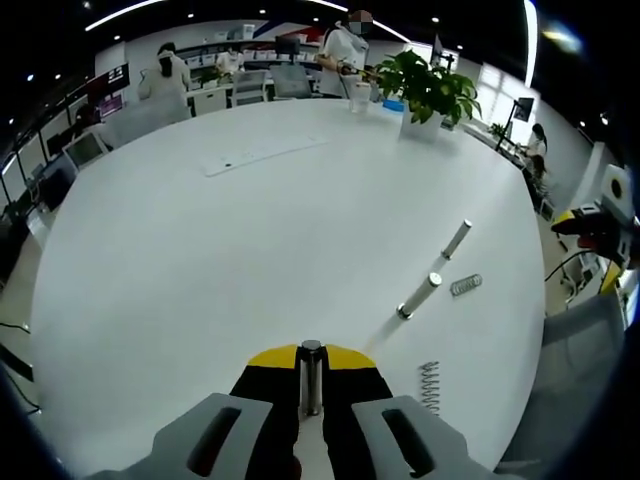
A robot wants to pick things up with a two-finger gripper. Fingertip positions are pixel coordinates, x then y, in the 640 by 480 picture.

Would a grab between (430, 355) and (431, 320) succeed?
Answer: No

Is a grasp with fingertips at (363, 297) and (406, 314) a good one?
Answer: No

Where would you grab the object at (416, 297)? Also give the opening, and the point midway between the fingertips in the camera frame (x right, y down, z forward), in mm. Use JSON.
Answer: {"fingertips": [[416, 315], [418, 283]], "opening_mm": 33, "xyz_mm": [87, 42, 161]}

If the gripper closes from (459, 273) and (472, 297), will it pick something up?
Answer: Yes

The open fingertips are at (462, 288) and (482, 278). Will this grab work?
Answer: No

